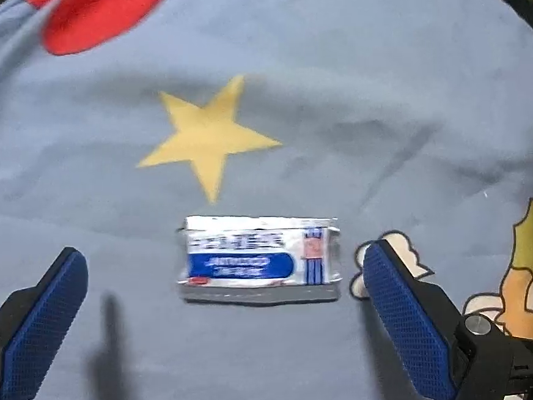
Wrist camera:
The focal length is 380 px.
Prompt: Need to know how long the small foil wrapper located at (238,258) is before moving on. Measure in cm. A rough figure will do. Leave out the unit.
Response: 5

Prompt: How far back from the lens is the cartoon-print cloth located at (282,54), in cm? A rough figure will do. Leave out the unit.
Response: 17

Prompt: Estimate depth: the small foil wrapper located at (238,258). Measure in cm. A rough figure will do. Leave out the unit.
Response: 13

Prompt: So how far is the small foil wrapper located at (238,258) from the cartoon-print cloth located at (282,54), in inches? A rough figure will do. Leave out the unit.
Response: 4

